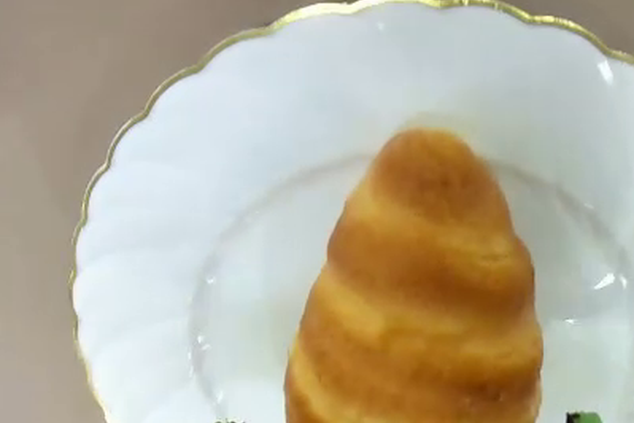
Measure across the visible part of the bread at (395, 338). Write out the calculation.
Actual size ≈ 6.2 cm
Edge pixels: (294, 338), (542, 338)
Size in pixels = 542 - 294 = 248 px
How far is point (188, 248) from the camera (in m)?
0.156
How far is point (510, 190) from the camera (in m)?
0.138
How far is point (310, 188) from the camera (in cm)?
14.4
